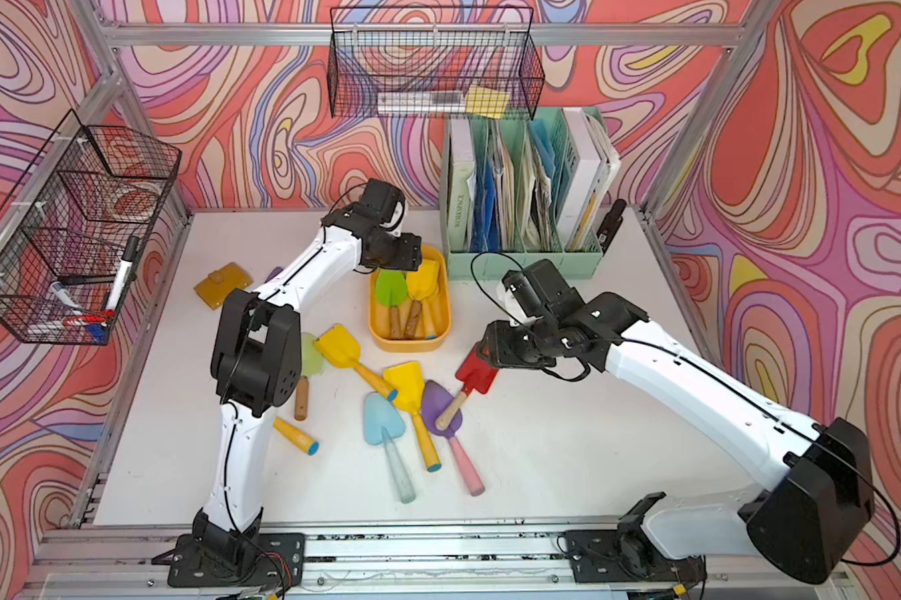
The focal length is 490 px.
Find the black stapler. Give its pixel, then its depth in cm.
(613, 220), 117.1 cm
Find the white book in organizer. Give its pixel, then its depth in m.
(591, 183), 0.985 m
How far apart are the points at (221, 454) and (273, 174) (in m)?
0.73
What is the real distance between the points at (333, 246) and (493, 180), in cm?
42.9
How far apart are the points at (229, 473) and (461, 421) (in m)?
0.43
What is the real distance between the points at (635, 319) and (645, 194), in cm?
81.4
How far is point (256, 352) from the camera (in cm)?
58.5
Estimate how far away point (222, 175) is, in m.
1.19
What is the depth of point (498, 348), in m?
0.70
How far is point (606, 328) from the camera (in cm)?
55.1
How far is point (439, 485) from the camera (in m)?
0.82
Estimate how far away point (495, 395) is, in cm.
92.6
